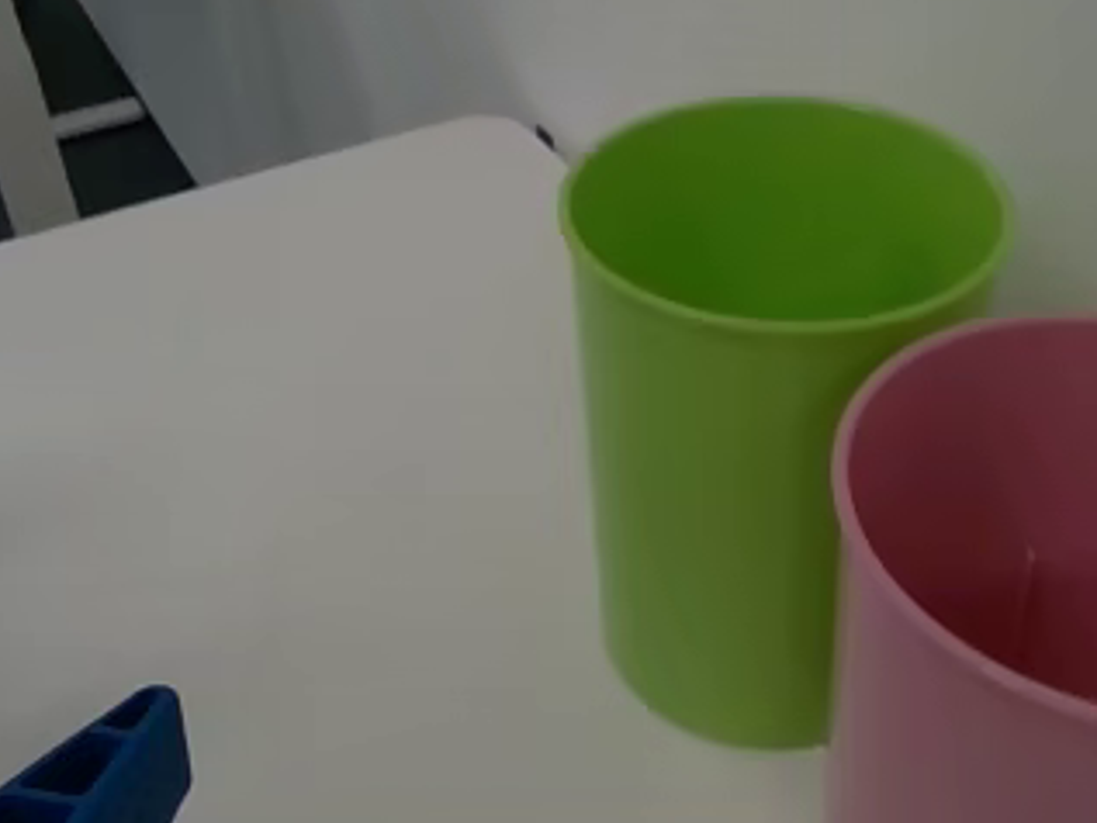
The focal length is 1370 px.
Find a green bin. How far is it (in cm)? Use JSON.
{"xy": [780, 402], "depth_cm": 44.9}
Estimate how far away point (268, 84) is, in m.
1.721
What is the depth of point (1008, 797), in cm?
34.0
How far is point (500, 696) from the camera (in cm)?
58.6
